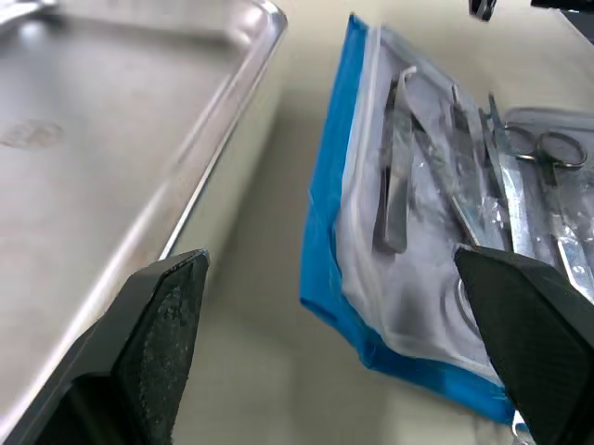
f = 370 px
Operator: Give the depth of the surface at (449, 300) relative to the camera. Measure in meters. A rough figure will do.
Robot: 0.11 meters
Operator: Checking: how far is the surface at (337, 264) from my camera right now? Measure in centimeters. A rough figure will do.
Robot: 9 centimeters
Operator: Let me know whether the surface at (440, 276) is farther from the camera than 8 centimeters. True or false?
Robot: True
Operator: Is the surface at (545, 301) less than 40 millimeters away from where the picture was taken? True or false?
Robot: False
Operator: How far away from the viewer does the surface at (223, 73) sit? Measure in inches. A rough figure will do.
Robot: 9 inches
